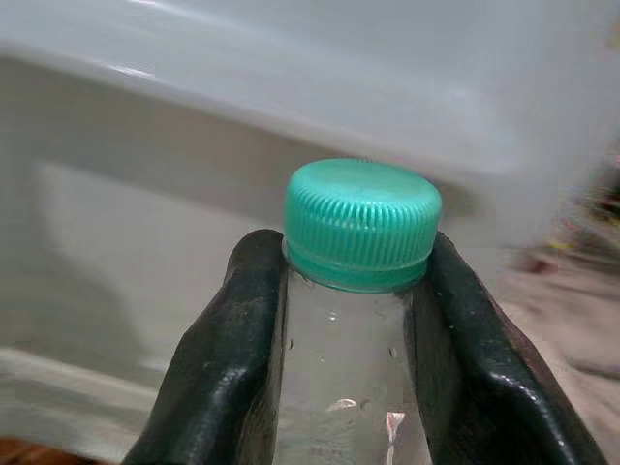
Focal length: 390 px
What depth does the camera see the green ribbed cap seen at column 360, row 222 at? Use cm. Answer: Approximately 6.7 centimetres.
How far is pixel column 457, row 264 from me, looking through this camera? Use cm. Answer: Close to 7.7 centimetres.
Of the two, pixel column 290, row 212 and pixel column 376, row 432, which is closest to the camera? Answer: Pixel column 290, row 212 is nearer.
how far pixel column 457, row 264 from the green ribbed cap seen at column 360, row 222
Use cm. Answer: Somewhere around 2.4 centimetres.
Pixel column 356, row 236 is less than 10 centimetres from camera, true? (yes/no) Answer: Yes.
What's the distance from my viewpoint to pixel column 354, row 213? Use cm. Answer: Looks like 6.7 centimetres.
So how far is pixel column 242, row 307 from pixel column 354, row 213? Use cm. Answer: I'd say 2.4 centimetres.
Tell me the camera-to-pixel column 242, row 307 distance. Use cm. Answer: About 6.4 centimetres.
